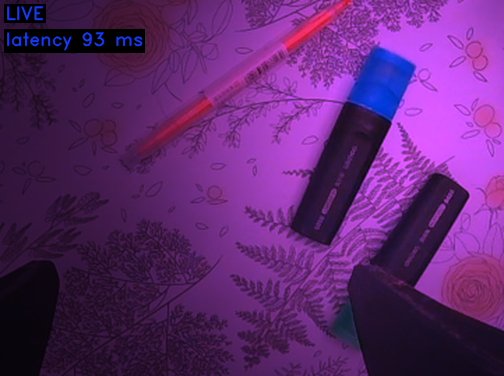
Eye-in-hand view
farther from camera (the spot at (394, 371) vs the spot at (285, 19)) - The spot at (285, 19)
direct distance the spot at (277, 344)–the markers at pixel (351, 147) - 116 mm
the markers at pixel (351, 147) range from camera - 289 mm
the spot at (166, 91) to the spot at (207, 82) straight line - 22 mm
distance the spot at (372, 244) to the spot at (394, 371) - 195 mm
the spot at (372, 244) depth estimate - 310 mm
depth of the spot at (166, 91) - 288 mm
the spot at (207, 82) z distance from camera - 291 mm
